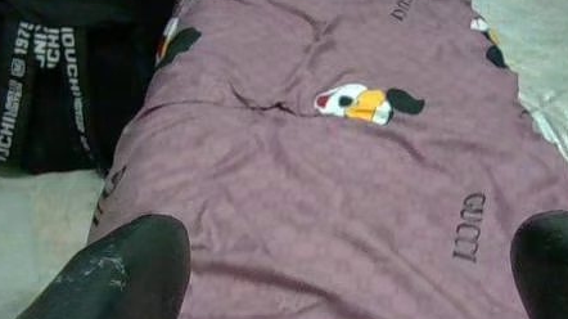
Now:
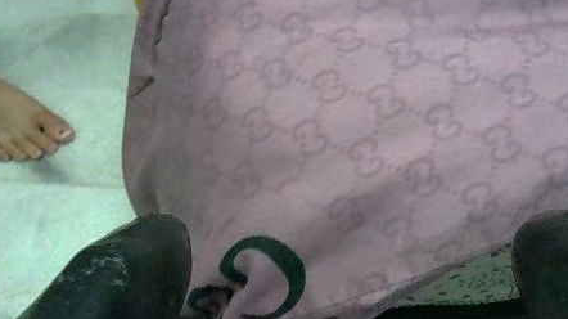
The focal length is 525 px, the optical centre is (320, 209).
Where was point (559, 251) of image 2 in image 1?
on the gripper
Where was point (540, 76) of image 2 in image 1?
out of view
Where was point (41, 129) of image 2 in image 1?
out of view
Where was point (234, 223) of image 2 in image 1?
out of view
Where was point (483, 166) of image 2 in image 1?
out of view
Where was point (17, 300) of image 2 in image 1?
out of view
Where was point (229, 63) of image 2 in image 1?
out of view
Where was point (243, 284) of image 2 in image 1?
out of view
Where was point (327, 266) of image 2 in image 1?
out of view
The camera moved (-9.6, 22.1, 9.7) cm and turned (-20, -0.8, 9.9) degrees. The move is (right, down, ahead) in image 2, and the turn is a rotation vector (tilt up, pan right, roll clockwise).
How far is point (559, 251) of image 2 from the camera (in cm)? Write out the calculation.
Match in image 1: it moves with the camera, so can't triangulate
Depth by eye: about 8.4 cm
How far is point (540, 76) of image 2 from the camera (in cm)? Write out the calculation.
Match in image 1: out of view, so can't triangulate
Depth by eye: about 21.0 cm
